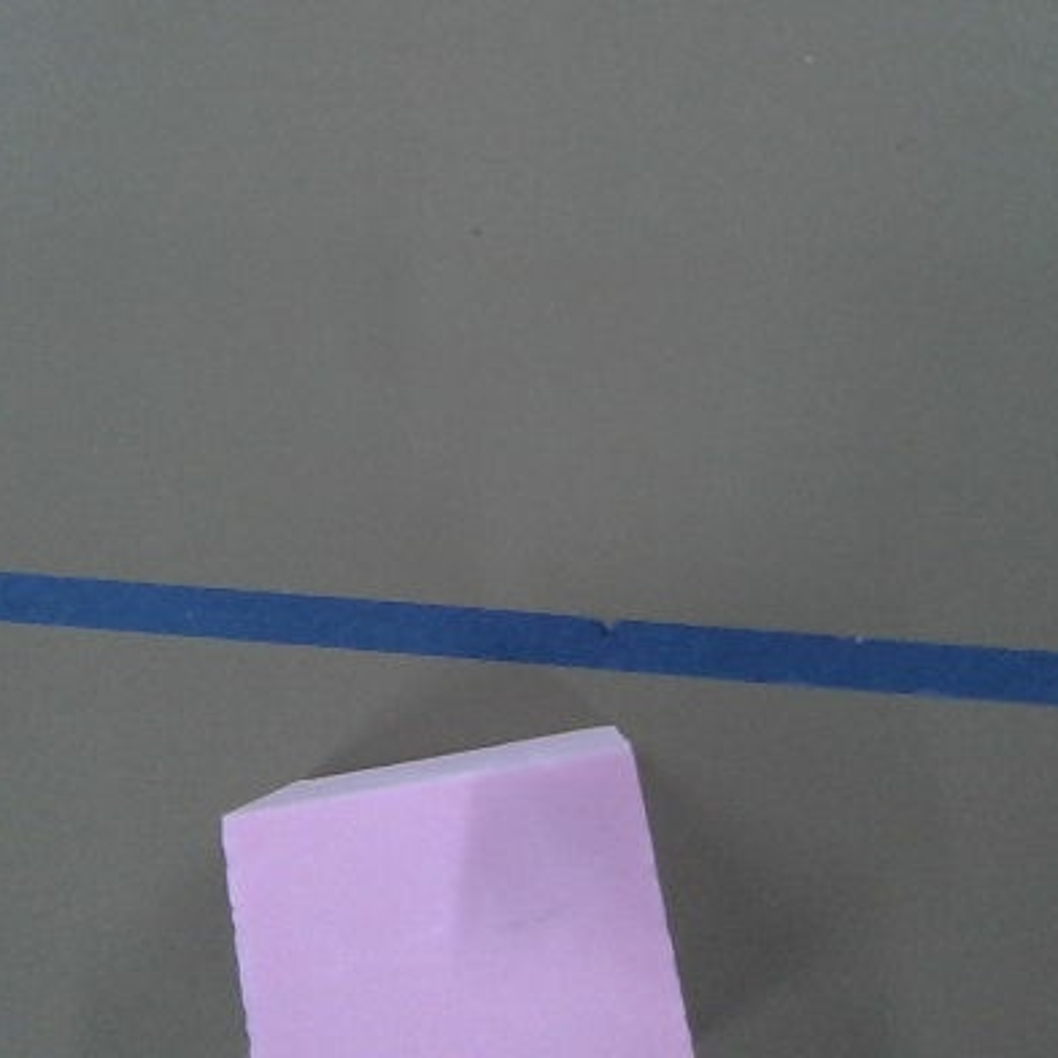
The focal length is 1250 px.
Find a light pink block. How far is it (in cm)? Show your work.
Position in the image: (452, 908)
Edge pixels: (239, 952), (656, 890)
Span in the image = √((656 - 239)² + (952 - 890)²) = 422 px
True span ≈ 6.1 cm
Depth = focal length · true span / span in the image = 1250 · 6.1 / 422 = 18.1 cm
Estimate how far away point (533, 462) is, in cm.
25.1
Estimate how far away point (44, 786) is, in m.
0.250
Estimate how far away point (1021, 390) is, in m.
0.244
